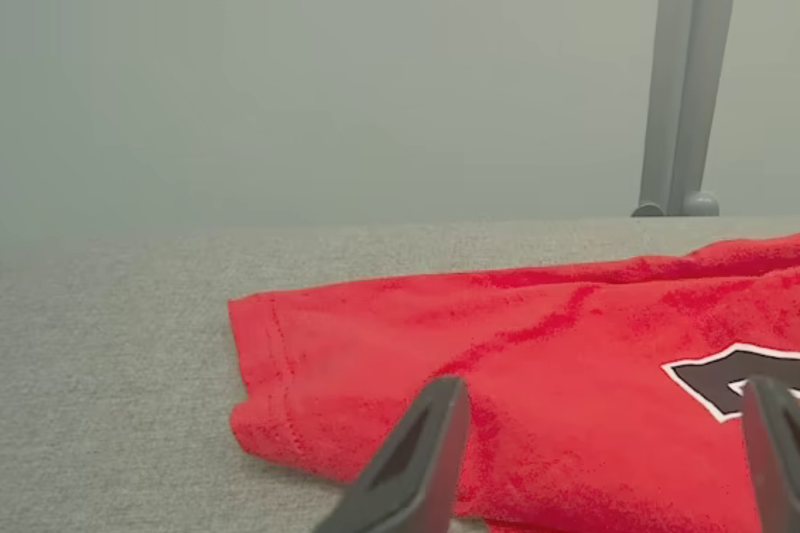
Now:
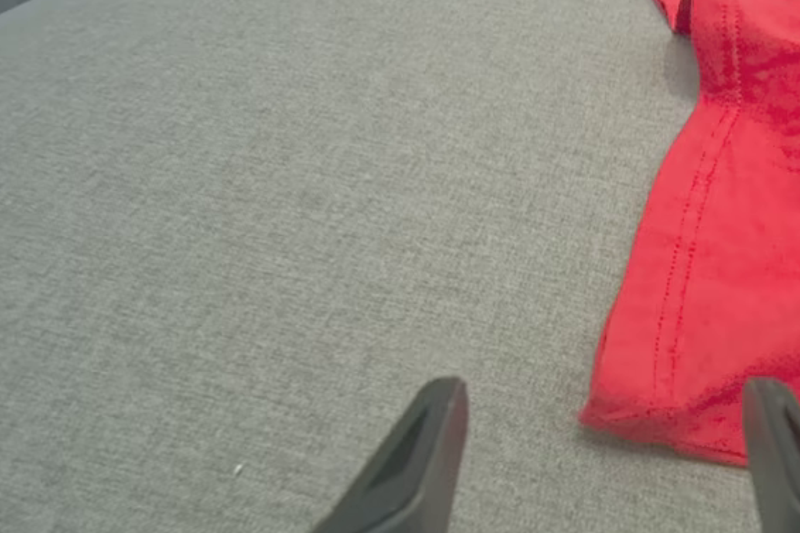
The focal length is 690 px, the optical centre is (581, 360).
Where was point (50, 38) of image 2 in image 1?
out of view
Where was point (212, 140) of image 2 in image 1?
out of view
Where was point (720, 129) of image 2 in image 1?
out of view
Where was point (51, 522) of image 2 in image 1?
out of view
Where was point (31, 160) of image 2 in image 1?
out of view
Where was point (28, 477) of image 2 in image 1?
out of view
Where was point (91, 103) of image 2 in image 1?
out of view
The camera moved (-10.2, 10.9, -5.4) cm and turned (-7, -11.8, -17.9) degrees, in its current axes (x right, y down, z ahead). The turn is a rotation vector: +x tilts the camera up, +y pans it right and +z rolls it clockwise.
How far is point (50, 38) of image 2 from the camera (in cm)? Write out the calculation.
Match in image 1: out of view, so can't triangulate
Estimated depth ≈ 25.5 cm
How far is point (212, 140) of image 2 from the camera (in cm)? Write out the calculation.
Match in image 1: out of view, so can't triangulate
Estimated depth ≈ 21.8 cm
